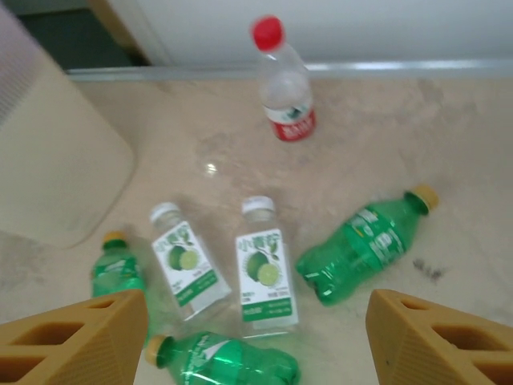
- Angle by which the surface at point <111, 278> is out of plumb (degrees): 74
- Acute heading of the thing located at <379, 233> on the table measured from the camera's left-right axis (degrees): 31
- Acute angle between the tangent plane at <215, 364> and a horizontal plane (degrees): 19
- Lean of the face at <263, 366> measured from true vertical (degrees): 72
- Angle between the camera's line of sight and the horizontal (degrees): 57
